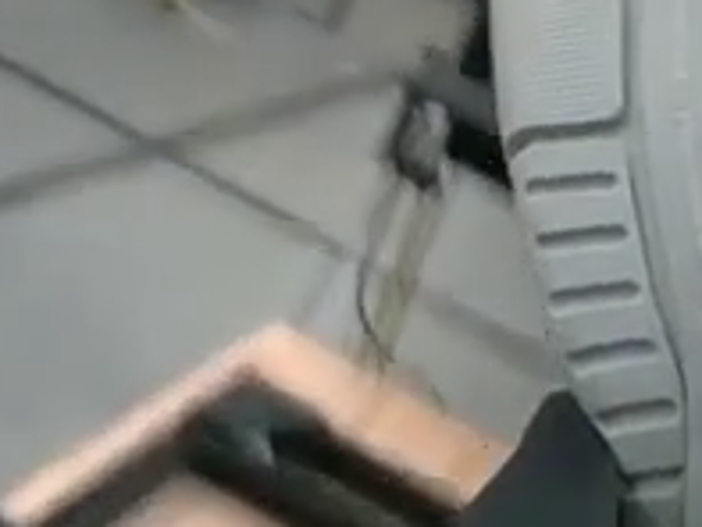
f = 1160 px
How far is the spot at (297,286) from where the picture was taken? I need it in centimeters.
276.0 cm.

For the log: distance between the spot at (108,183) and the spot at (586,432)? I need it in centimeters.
284.1 cm.

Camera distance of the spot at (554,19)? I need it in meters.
0.092 m.

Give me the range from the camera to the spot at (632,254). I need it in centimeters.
8.9 cm.

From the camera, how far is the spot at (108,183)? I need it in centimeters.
286.7 cm.

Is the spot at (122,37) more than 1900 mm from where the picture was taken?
Yes.

